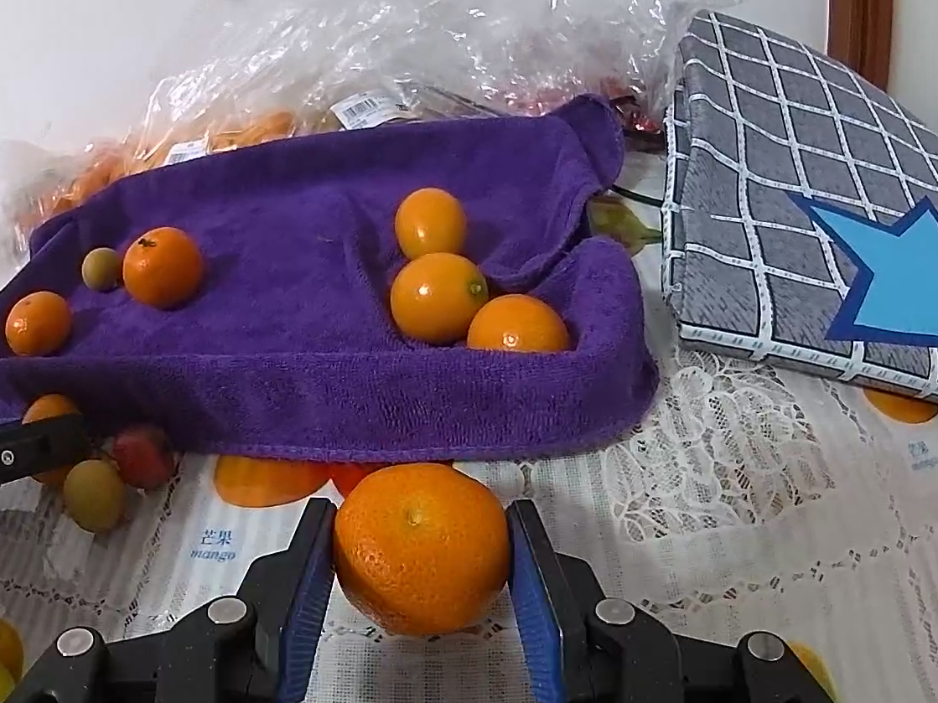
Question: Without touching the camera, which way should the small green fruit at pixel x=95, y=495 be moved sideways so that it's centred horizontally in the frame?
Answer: right

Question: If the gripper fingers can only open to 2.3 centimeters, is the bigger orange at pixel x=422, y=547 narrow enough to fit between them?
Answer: no

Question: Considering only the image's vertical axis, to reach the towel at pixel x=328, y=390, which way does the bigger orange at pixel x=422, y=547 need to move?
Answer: up

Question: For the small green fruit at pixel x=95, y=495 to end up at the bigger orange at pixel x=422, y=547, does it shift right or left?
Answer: right

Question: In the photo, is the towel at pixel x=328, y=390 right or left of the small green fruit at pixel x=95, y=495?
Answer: right

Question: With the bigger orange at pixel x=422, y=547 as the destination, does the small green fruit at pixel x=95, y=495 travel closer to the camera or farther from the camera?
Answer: closer

